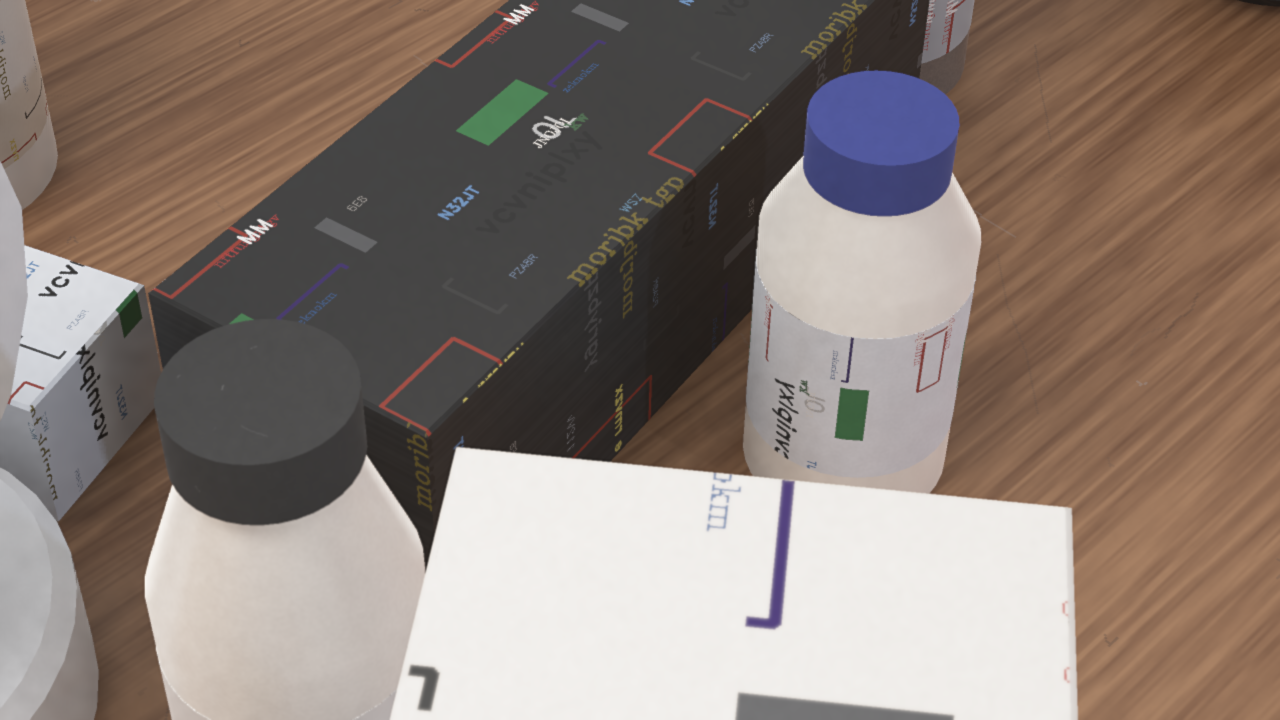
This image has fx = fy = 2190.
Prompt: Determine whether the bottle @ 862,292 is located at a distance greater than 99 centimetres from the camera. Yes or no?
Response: no

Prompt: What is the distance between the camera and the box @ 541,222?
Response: Looks like 45.7 centimetres.

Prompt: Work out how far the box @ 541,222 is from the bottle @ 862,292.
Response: It's about 7.0 centimetres.

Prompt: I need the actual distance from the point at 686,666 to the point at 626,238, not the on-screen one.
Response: Straight line: 24.8 centimetres.

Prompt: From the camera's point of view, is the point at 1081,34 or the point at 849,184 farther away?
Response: The point at 1081,34 is the more distant one.

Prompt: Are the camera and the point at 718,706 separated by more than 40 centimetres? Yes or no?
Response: no

